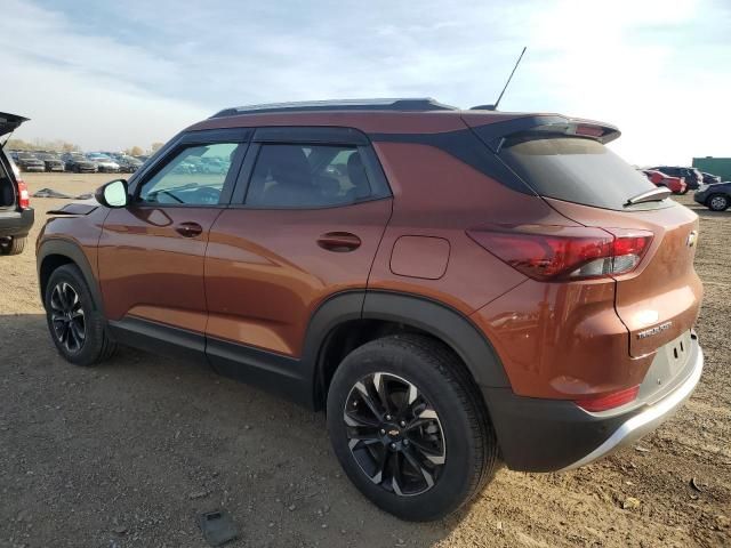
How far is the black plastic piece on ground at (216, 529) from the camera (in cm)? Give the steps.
Edges: (211, 511), (226, 544)
Real span ≈ 16.2 cm
Apparent span = √((226 - 211)² + (544 - 511)²) = 36 px
Focal length ≈ 540 px
Distance from the camera = focal length · real span / apparent span = 540 · 16.2 / 36 = 243.0 cm
